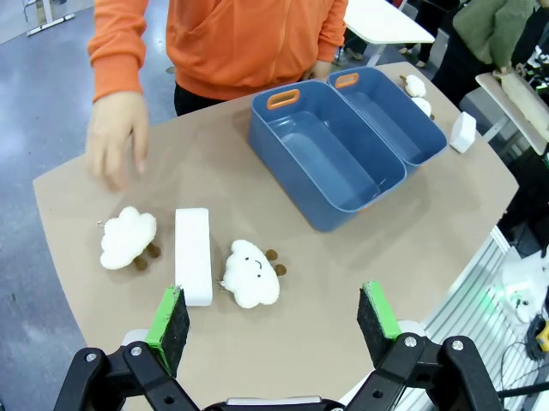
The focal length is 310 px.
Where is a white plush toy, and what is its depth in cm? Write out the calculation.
Pixel: (250, 277)
Opposite edges: (231, 256), (272, 303)
Apparent size = √((272 − 231)² + (303 − 256)²) = 62 px
True size ≈ 9.2 cm
Distance = focal length × true size ÷ apparent size = 310 × 9.2 ÷ 62 = 46.0 cm
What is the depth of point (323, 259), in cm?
52.5
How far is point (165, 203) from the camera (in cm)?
50.5
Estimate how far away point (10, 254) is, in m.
1.116
